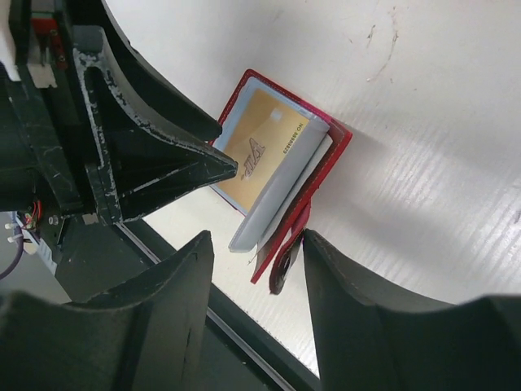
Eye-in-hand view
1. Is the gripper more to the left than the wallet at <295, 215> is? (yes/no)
yes
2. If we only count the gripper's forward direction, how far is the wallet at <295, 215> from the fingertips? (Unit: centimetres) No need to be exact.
Close to 2 cm.
